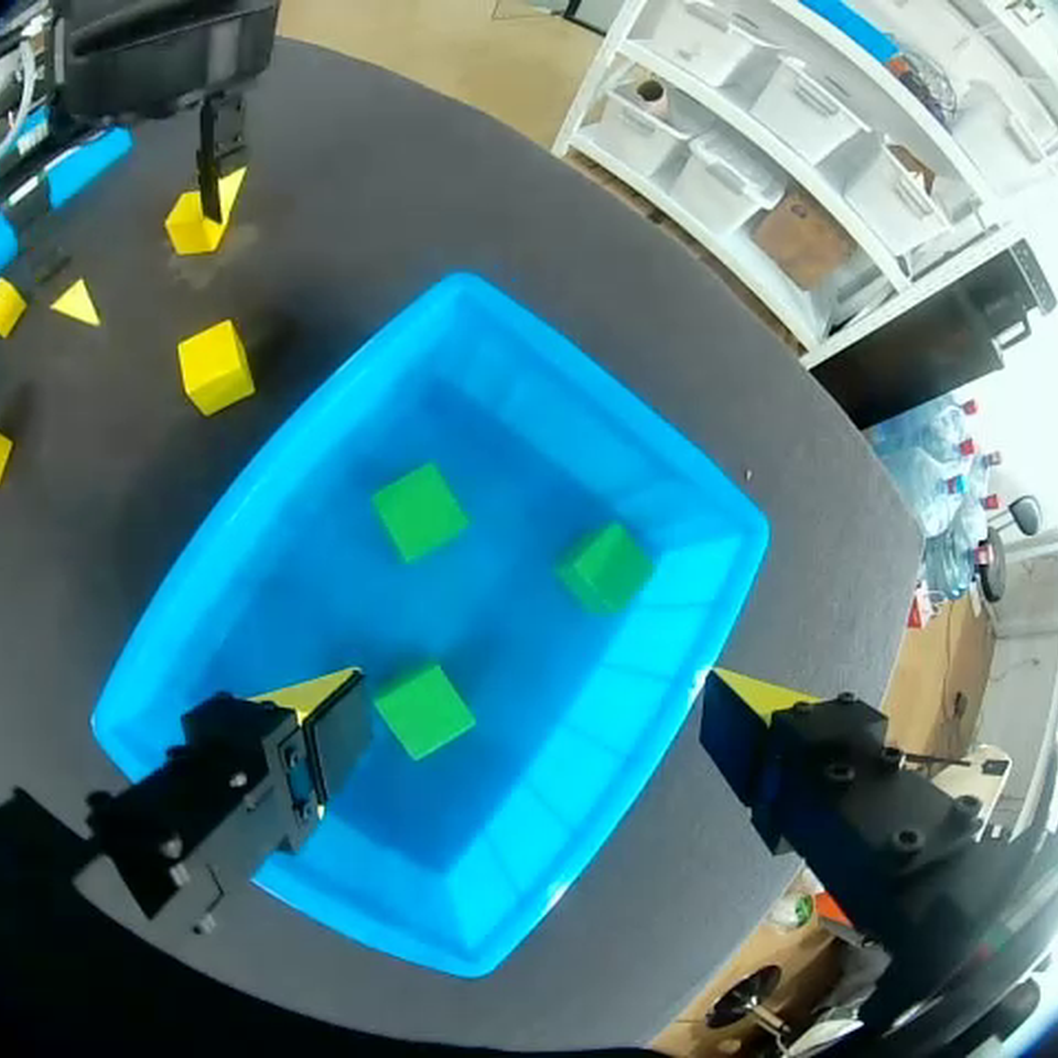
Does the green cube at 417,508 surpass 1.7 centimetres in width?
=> yep
